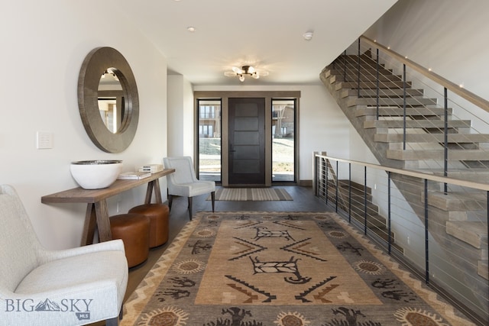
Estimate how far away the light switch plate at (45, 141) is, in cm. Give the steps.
Edges: (44, 131), (44, 149)
Physical size: about 12.4 cm
Size in pixels = 149 - 131 = 18 px
Focal length: about 260 px
Depth = focal length * physical size / size in pixels = 260 * 12.4 / 18 = 179.1 cm
